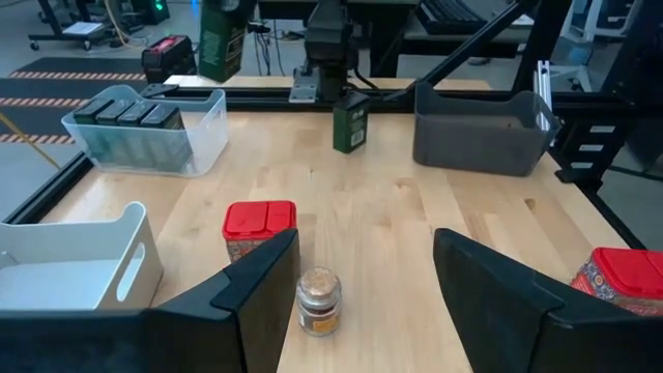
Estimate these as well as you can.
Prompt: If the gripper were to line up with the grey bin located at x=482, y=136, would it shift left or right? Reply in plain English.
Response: For the grey bin, it's right.

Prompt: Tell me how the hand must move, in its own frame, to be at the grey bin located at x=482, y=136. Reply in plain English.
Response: Move 195 mm right, 34 mm down and 368 mm forward.

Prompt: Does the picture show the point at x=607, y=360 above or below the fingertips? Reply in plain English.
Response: In the picture, the point at x=607, y=360 is below the fingertips.

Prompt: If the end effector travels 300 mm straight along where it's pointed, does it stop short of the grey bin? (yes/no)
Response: yes

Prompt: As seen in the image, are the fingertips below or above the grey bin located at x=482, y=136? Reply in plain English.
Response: The fingertips appear below the grey bin located at x=482, y=136 in the image.

